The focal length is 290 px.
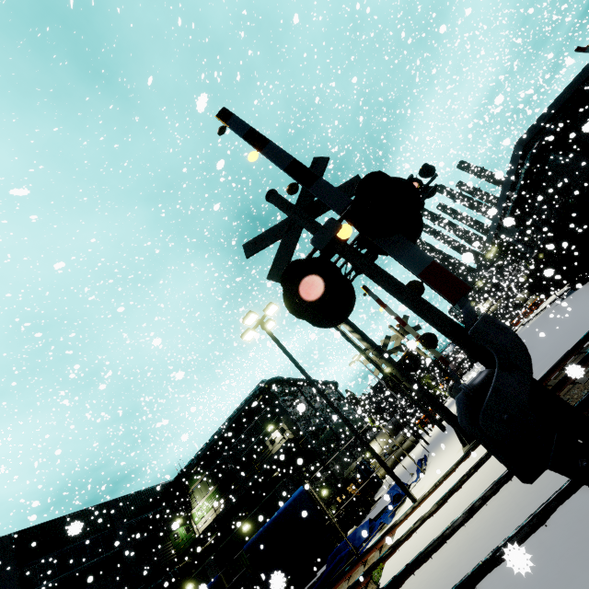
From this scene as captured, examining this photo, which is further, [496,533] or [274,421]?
[274,421]

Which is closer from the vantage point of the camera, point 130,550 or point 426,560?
point 426,560

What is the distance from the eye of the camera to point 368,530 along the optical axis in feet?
41.2

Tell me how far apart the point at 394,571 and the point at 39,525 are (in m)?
29.8

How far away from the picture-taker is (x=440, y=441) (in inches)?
691

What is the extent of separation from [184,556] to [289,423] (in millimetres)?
15347

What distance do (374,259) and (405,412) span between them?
6003 centimetres

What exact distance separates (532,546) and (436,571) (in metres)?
2.29

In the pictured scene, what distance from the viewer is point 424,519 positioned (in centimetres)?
757

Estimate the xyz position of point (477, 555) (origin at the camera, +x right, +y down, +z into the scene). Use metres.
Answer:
(2.66, 3.80, 4.29)

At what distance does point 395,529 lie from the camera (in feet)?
31.0

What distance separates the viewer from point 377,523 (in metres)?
12.2

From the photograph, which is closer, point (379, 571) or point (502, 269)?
point (379, 571)

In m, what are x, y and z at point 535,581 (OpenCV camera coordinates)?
(2.47, 2.95, 3.03)

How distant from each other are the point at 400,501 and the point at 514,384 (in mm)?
14001

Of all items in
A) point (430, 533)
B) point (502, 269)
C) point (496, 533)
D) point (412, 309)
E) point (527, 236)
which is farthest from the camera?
point (502, 269)

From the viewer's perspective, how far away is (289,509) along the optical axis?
12.6 metres

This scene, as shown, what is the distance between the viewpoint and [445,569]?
4750 mm

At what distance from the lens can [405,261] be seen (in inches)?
127

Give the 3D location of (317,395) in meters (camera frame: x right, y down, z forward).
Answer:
(3.45, 14.83, 43.34)

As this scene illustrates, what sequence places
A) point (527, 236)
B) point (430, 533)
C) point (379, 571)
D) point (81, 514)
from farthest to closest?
point (527, 236)
point (81, 514)
point (379, 571)
point (430, 533)

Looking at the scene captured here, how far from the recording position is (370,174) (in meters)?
3.10

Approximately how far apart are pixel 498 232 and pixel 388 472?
135 feet
